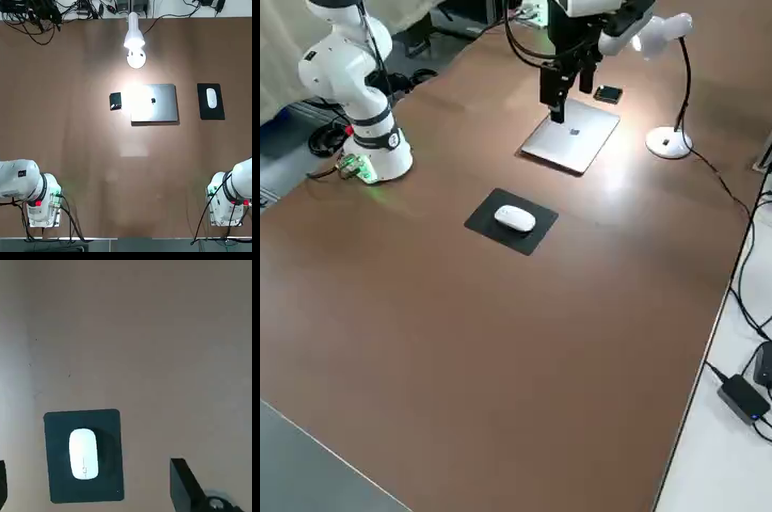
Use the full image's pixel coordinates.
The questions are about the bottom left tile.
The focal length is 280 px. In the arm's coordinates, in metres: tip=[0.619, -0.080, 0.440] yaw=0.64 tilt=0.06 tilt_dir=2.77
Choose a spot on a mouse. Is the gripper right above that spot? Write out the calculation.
Mouse: at (84, 454)
Where the gripper would land: (108, 374)
Gap right in the picture: about -0.052 m
Gap up in the picture: about -0.166 m
Picture right, in the arm's axes = (cos(yaw), sin(yaw)) = (cos(0.64), sin(0.64)) = (0.802, 0.597)
Picture up, in the arm's axes = (-sin(yaw), cos(yaw)) = (-0.597, 0.802)
Move = gap right * picture right + gap up * picture up = -0.052 * (0.802, 0.597) + (-0.166) * (-0.597, 0.802) = (0.057, -0.164) m
Goal = tip + move = (0.619, -0.080) + (0.057, -0.164) = (0.676, -0.244) m
Distance to move = sqrt(0.057^2 + (-0.164)^2) = 0.174 m
Lined up (within 0.02 m)? 0.174 >= 0.02, so no
